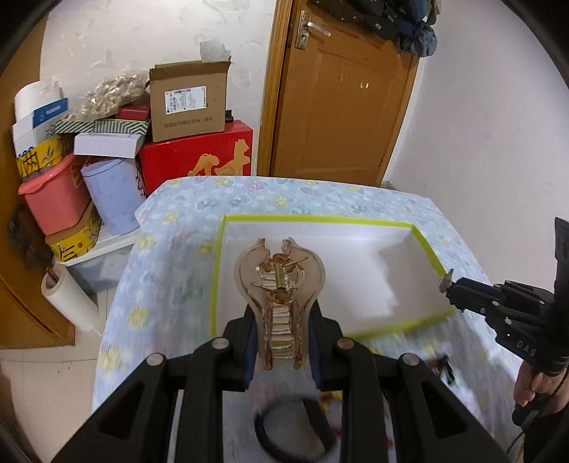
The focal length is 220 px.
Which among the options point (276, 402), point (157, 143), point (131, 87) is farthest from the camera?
point (157, 143)

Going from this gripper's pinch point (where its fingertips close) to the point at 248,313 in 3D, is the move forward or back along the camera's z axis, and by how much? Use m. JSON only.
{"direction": "back", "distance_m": 0.032}

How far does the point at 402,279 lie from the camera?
0.26 m

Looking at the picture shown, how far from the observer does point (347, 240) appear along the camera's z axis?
0.29 meters

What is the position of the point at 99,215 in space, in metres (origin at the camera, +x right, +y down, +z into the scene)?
(-0.664, -0.105, 0.586)

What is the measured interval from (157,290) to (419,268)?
0.34m

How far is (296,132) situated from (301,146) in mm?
78

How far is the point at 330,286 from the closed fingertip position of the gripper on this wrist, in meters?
0.12

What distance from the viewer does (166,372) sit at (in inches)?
2.52

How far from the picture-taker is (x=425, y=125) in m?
1.00

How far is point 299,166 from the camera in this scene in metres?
1.03

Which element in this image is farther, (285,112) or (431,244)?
(285,112)

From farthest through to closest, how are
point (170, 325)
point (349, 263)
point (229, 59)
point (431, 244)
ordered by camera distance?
point (229, 59) > point (431, 244) > point (349, 263) > point (170, 325)

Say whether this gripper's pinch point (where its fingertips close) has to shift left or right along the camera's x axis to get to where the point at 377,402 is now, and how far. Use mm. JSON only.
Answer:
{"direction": "right", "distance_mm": 29}

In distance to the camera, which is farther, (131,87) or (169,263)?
(131,87)

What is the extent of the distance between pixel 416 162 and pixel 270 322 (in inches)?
58.86

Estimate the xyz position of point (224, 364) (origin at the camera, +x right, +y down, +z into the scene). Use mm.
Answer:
(-22, 46, 73)

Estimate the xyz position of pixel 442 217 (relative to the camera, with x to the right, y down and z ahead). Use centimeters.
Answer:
(36.6, -6.1, 39.8)

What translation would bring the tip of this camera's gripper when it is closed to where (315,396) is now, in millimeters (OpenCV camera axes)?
(29, 94, 20)

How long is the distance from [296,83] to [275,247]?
2.617ft

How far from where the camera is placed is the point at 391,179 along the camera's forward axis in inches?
55.11

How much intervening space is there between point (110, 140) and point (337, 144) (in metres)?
1.01

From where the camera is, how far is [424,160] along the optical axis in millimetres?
1102

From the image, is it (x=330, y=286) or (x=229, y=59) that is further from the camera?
(x=229, y=59)

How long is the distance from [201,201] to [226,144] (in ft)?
1.48

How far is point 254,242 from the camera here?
271 mm

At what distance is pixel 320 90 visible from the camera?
2.542 feet
